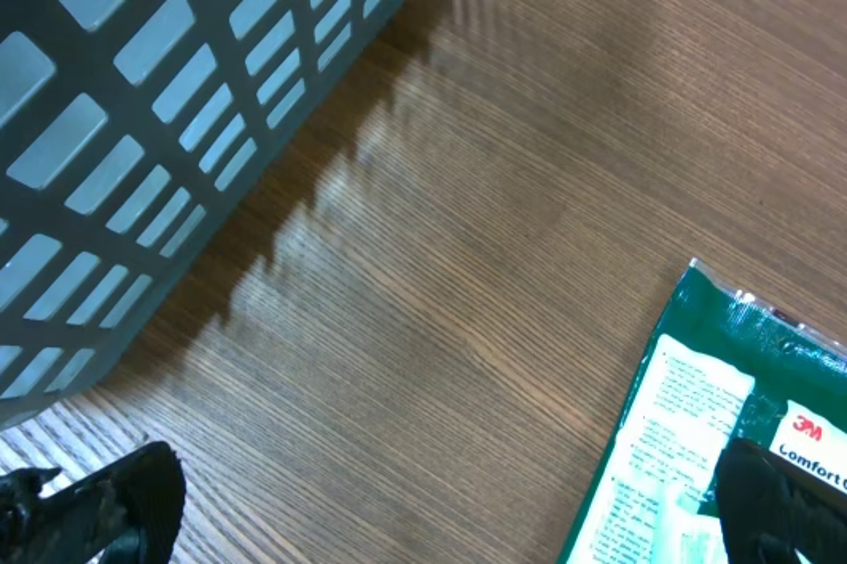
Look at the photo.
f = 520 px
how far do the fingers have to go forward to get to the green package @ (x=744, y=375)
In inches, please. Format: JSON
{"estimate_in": 5.8}

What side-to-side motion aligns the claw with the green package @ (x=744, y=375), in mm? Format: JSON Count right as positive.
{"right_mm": 150}

